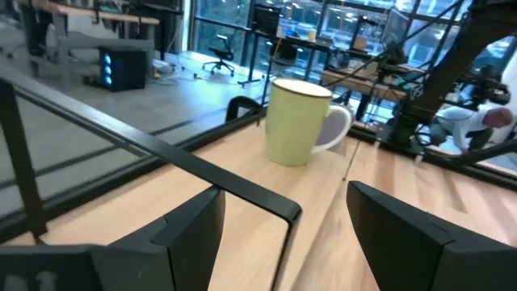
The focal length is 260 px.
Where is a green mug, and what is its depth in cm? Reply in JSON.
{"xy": [299, 121], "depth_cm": 37.0}
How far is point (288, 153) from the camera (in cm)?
40.0
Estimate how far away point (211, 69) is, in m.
4.462
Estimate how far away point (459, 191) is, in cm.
52.8
